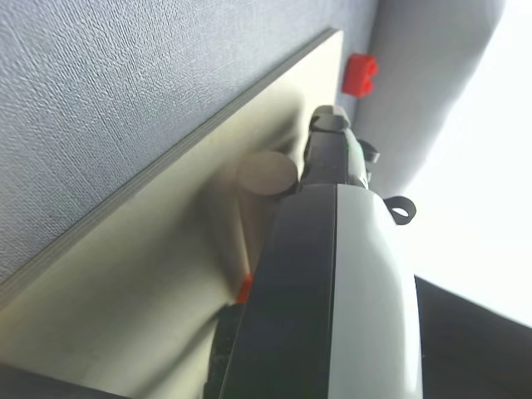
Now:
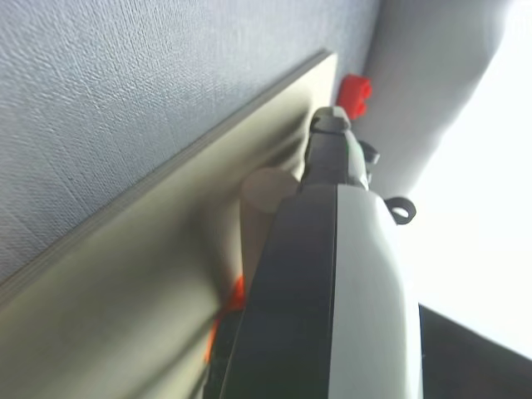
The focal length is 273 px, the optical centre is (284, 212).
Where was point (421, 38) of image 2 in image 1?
[424, 14]
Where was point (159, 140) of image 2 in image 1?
[187, 108]
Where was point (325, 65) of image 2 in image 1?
[331, 42]
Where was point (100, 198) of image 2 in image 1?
[140, 158]
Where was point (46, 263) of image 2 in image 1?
[100, 213]
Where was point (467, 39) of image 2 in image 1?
[469, 13]
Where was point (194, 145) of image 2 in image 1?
[215, 115]
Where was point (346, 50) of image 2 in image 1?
[350, 28]
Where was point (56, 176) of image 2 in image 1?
[107, 135]
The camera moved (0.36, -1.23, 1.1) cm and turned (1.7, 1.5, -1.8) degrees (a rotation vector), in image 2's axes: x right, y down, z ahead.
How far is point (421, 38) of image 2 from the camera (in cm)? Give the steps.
In image 1: (424, 14)
Lens distortion: small
Corrected for the turn = (424, 14) rotated by (-1.7, -1.5, 1.8) degrees = (418, 33)
Parallax in y = 33 - 38 = -5 px, too small to triangulate
Depth by eye ≈ 22.3 cm
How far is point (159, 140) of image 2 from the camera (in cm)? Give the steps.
In image 1: (187, 108)
Lens distortion: small
Corrected for the turn = (187, 108) rotated by (-1.7, -1.5, 1.8) degrees = (183, 113)
Parallax in y = 113 - 140 = -27 px
Pixels from centre = 113 - 212 = -99 px
Depth = (focal length * move down - pixels from centre * move ahead) / parallax = (273 * (-1.23) - (-99) * 1.1) / (-27) = (-335.79 - (-108.9)) / (-27) = -226.89 / (-27) = 8.4 cm
